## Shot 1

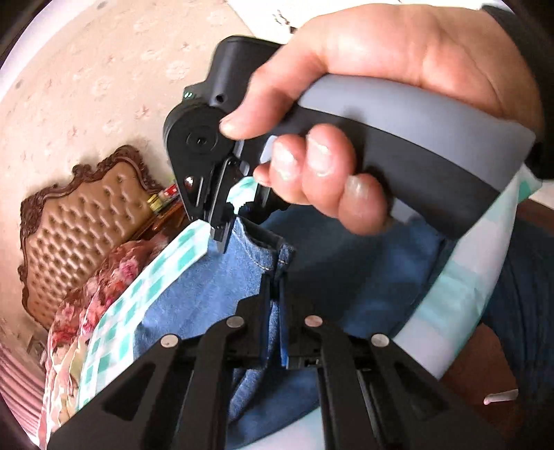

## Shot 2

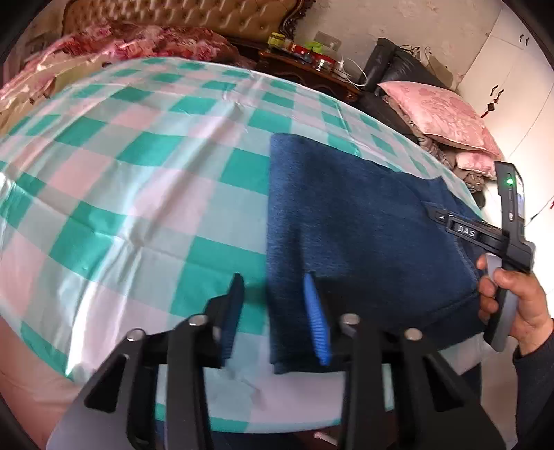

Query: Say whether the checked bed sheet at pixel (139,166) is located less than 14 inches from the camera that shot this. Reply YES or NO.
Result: YES.
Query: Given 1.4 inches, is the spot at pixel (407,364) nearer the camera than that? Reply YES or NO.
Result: NO.
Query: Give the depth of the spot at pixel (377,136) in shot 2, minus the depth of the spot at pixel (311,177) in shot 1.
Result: 12.3 inches.
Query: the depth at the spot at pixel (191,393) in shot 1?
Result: Approx. 1.6 inches.
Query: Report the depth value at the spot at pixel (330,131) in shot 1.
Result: Approx. 2.5 inches.
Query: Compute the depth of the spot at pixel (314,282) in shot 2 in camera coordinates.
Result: Approx. 4.2 inches.
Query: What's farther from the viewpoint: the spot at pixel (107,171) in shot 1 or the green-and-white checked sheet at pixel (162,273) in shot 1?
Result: The spot at pixel (107,171) in shot 1.
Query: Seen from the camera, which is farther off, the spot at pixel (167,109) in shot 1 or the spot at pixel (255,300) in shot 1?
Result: The spot at pixel (167,109) in shot 1.
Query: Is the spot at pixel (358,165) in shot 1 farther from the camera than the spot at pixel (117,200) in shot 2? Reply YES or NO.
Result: NO.
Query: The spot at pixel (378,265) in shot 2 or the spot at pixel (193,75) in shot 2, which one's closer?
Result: The spot at pixel (378,265) in shot 2.
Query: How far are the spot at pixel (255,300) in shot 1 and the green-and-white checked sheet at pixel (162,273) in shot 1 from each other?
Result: Approx. 18.1 inches.
